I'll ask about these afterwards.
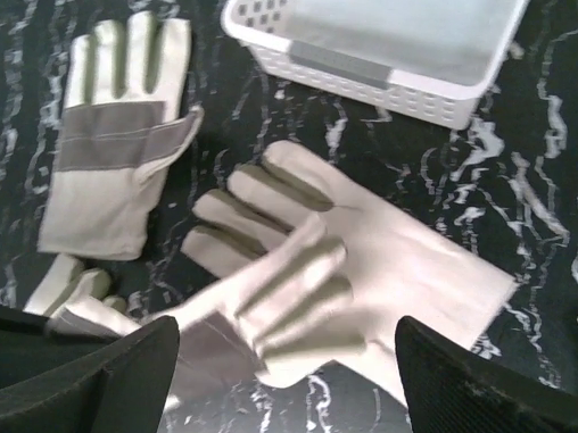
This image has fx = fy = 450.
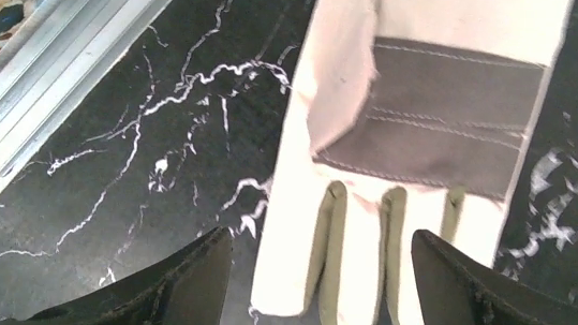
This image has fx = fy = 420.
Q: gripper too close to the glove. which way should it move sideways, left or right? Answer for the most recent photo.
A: left
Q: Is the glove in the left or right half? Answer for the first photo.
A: left
